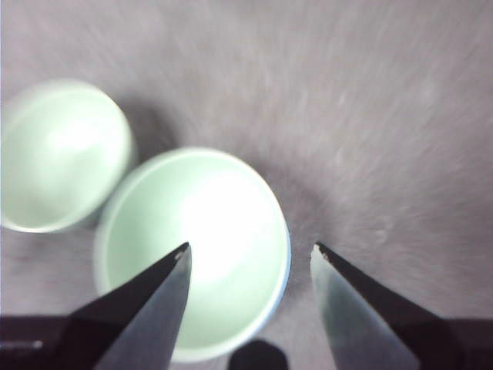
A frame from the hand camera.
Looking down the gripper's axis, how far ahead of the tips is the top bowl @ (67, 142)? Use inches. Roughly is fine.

9 in.

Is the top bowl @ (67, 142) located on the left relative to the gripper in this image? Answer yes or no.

Yes.

